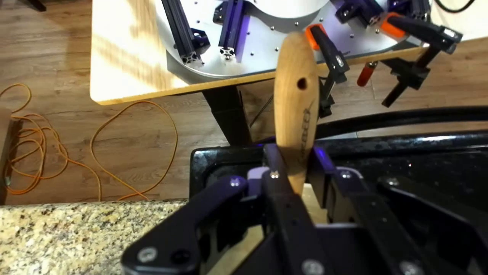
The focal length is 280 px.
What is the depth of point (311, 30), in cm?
43.6
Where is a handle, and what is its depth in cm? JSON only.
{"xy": [297, 96], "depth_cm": 14.6}
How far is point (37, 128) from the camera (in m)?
1.49
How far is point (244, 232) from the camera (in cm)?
12.3
